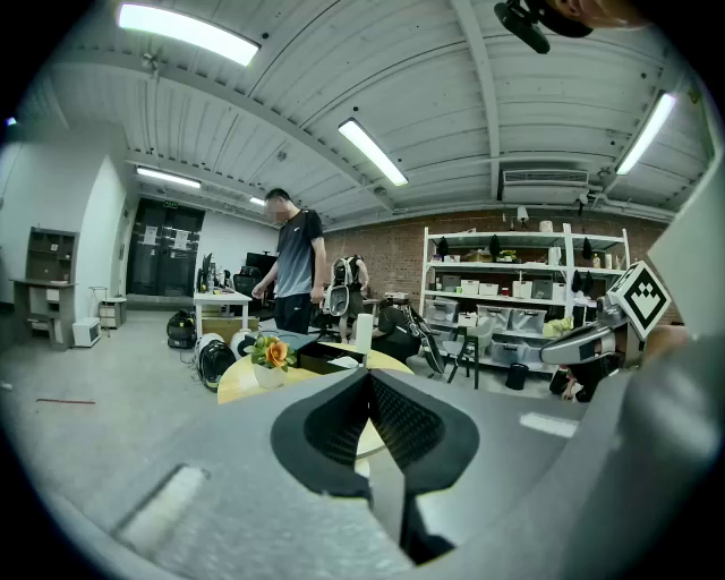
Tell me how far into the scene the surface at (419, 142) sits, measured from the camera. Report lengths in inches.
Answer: 70.1 inches
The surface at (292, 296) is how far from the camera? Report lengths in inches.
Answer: 47.1 inches
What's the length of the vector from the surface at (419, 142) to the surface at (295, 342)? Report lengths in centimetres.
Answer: 257.8 centimetres
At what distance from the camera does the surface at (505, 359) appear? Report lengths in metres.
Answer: 1.777 metres
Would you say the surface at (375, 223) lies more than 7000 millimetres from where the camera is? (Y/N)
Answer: N
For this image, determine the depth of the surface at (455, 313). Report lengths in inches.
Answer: 88.2 inches
